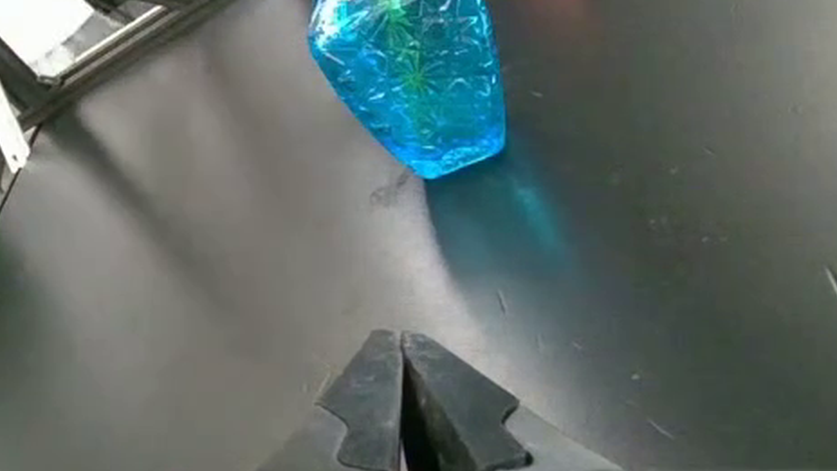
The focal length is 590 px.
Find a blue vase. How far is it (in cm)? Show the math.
Pixel: (403, 47)
Edges: (316, 60), (494, 38)
Span in the image = sqrt((494 - 316)^2 + (60 - 38)^2) = 179 px
True span: about 6.9 cm
Depth = focal length * true span / span in the image = 590 * 6.9 / 179 = 22.7 cm
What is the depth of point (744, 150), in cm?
21.5
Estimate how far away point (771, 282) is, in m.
0.179
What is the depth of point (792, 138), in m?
0.210
